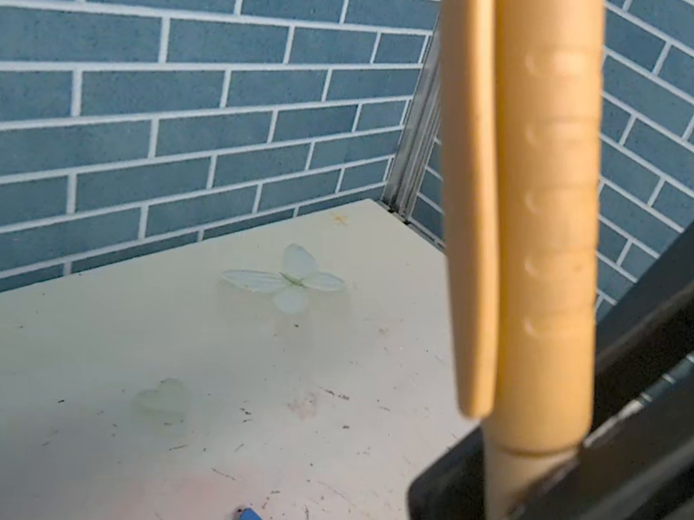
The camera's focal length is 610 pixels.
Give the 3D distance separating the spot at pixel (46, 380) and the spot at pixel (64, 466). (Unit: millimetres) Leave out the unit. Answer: 71
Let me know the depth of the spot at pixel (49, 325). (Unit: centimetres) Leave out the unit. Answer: 54.5
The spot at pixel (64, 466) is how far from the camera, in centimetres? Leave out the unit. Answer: 45.6
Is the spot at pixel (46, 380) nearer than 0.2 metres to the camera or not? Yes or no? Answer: no
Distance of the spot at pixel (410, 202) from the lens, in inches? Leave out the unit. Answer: 33.2
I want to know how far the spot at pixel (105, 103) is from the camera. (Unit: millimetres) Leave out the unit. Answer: 533
